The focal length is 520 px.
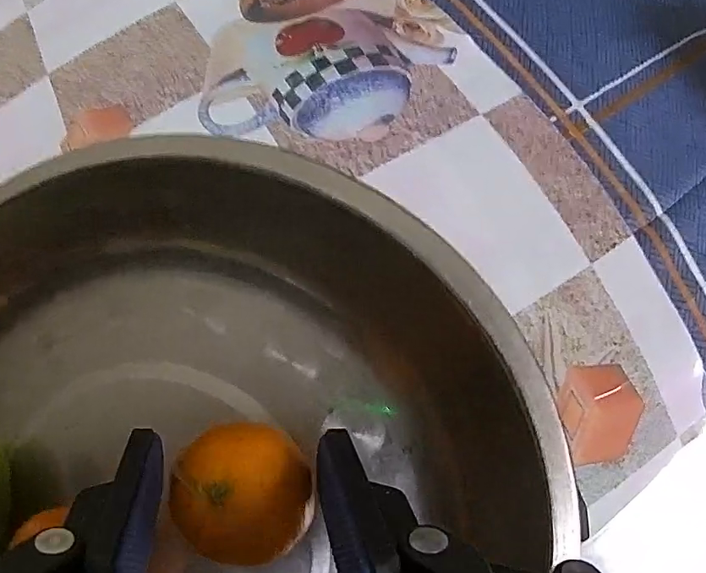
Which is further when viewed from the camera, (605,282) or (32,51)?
(32,51)

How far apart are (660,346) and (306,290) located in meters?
0.115

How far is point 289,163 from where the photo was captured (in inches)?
5.17

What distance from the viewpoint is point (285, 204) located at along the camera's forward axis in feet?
0.443

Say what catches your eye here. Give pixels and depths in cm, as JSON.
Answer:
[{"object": "orange", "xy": [243, 504], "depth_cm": 10.3}]

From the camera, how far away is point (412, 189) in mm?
162

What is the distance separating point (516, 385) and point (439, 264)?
0.033m

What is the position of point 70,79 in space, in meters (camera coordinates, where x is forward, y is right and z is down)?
(0.186, -0.116, -0.092)

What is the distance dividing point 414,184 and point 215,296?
72mm

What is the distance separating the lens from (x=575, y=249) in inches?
6.08

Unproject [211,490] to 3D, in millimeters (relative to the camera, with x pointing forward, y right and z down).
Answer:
(104, -29, 45)

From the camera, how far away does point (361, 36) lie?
0.182m

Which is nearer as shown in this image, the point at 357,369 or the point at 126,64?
the point at 357,369

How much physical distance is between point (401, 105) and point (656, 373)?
0.122 m

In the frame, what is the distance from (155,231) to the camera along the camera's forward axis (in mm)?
150

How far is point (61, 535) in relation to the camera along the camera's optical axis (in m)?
0.067

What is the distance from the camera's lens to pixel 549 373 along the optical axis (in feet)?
0.473

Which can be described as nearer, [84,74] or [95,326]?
[95,326]
